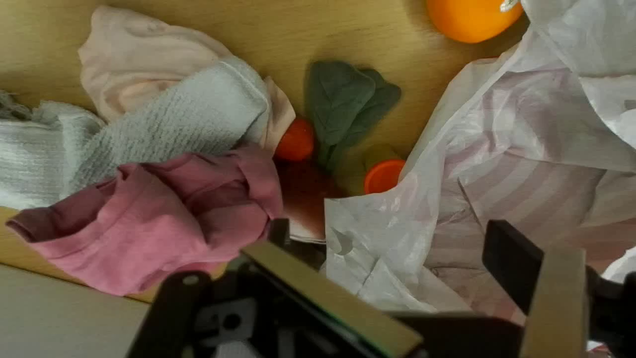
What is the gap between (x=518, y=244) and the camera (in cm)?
13.8

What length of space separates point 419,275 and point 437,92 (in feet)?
0.745

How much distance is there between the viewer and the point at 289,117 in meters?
0.320

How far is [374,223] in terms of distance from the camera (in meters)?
0.333

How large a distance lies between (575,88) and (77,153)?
0.454 metres

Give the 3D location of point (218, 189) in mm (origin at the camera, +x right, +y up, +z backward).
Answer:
(-73, -6, -264)

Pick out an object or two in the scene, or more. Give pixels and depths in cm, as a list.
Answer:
- orange lid (383, 175): 34.2 cm
- bunched pink cloth (198, 209): 25.3 cm
- pale grey cloth (183, 110): 28.0 cm
- peach cloth (144, 54): 30.0 cm

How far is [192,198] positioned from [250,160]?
5.3cm

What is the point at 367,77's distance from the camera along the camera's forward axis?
309 mm

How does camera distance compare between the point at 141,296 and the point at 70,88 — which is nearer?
the point at 70,88

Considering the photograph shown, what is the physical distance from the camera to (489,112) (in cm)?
36.0

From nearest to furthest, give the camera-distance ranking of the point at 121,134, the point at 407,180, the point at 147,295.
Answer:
1. the point at 121,134
2. the point at 407,180
3. the point at 147,295

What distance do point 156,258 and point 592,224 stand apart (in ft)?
1.461

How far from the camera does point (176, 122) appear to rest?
0.927 feet

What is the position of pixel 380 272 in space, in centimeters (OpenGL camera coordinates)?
(4.9, -7.3, -29.2)

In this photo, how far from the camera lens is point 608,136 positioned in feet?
1.190

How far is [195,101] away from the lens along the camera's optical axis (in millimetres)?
278

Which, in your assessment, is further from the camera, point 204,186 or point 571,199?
point 571,199
